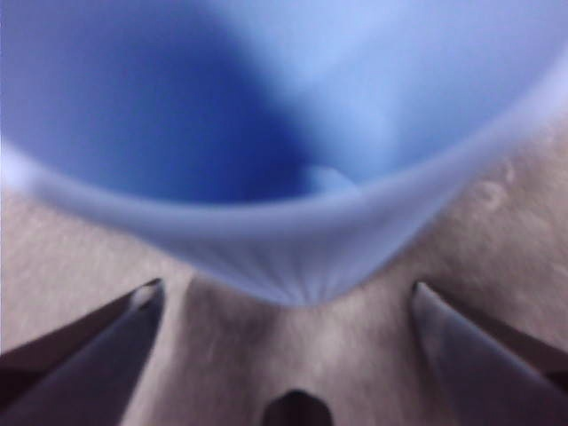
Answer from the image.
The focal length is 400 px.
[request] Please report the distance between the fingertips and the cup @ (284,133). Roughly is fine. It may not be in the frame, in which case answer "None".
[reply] Something like 52 mm.
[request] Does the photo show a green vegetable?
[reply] no
